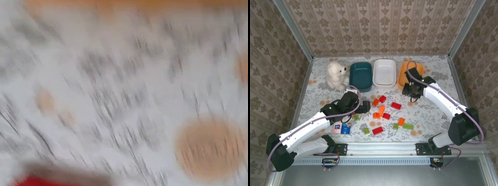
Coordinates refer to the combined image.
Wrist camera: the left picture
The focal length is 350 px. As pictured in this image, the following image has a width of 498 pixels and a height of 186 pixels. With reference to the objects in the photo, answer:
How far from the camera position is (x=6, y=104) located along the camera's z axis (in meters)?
0.23

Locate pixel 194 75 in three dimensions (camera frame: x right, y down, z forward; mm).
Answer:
(41, -10, 212)

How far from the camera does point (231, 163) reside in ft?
0.69

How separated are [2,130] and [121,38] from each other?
0.331 feet

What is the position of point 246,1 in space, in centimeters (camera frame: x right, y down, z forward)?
(6.9, -5.2, 20.6)

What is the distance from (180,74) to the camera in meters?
0.21

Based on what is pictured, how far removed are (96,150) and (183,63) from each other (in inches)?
3.01

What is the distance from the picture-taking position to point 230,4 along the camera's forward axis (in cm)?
20.7

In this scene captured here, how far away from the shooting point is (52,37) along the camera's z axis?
0.22 m

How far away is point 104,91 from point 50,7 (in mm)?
63

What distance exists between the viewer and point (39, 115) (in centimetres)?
22.7

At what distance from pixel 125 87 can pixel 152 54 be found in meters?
0.03

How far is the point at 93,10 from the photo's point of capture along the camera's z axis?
0.716 ft

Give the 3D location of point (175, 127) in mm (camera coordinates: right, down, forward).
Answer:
(31, 21, 215)

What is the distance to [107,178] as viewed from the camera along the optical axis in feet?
0.73

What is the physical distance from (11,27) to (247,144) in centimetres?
16.4

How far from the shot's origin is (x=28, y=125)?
0.23 m

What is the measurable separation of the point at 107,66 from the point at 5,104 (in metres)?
0.07
